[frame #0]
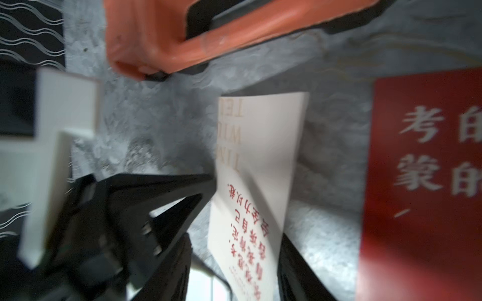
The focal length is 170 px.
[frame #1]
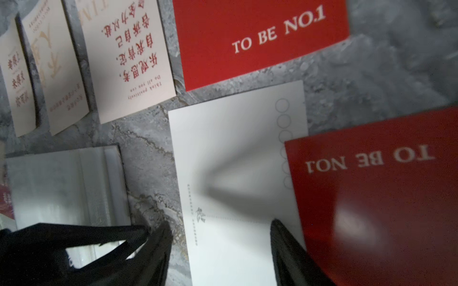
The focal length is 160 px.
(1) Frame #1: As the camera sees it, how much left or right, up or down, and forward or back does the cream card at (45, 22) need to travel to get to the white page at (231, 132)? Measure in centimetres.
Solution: Right by 21.4 centimeters, down by 12.5 centimeters, back by 8.3 centimeters.
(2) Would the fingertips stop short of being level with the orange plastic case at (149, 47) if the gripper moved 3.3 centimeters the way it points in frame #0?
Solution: Yes.
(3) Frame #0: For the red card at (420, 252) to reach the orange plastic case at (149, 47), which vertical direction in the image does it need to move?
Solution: Up.
